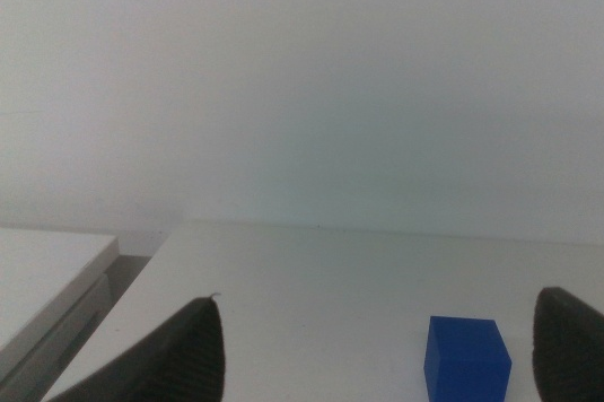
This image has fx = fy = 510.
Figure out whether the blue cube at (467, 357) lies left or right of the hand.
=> Right
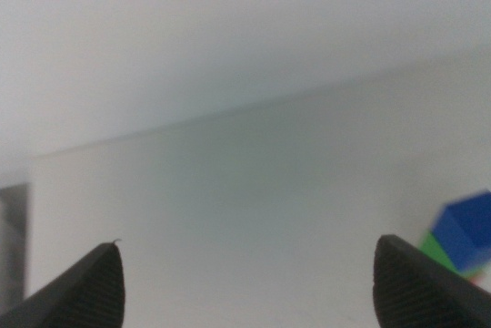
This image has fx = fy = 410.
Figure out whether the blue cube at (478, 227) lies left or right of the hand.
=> Right
